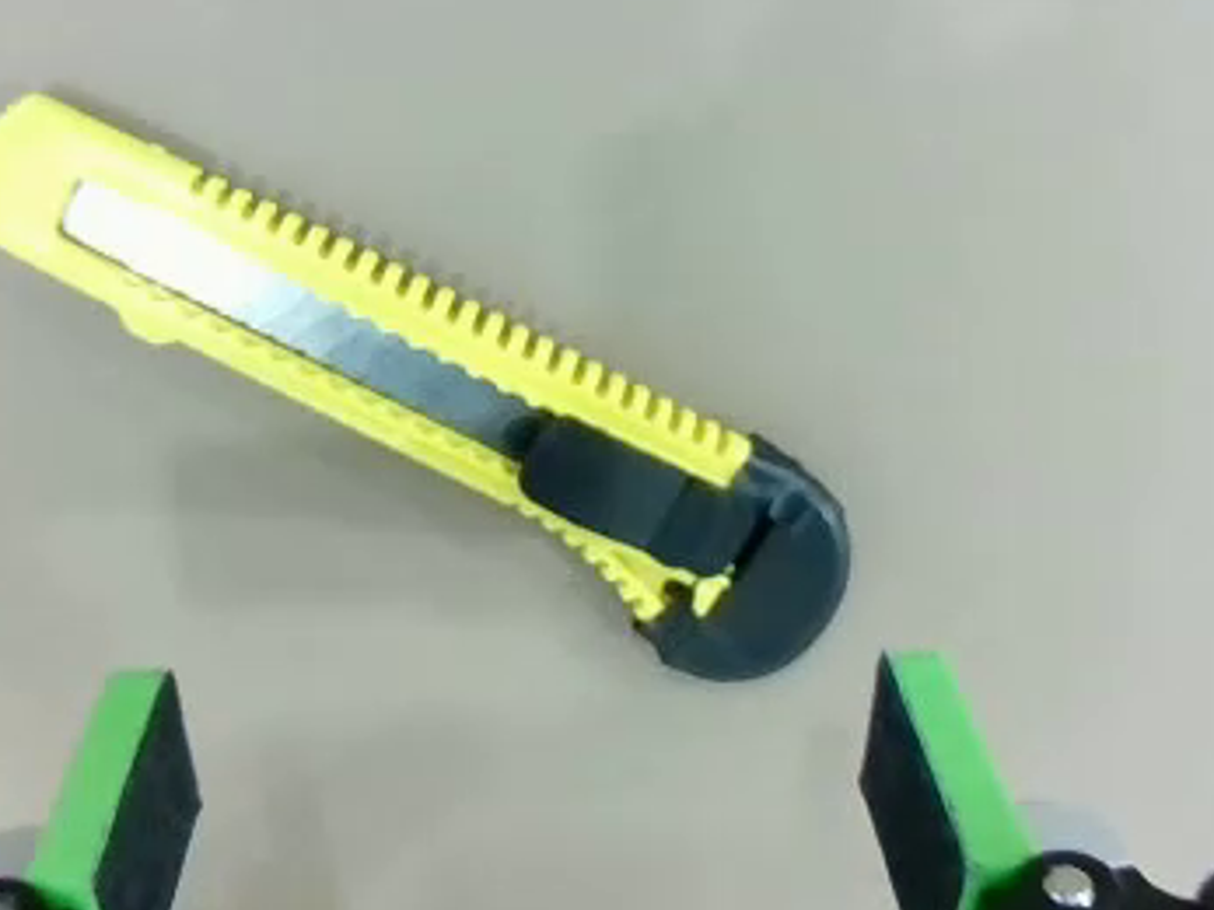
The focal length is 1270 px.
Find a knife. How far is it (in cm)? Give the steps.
Pixel: (407, 393)
Endpoints: (2, 112), (827, 622)
Apparent span = √((827 − 2)² + (622 − 112)²) = 970 px
True span ≈ 14.4 cm
Distance = focal length × true span / apparent span = 1270 × 14.4 / 970 = 18.9 cm
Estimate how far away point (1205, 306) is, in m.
0.186
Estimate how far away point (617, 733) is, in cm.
20.6
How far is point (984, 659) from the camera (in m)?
0.204
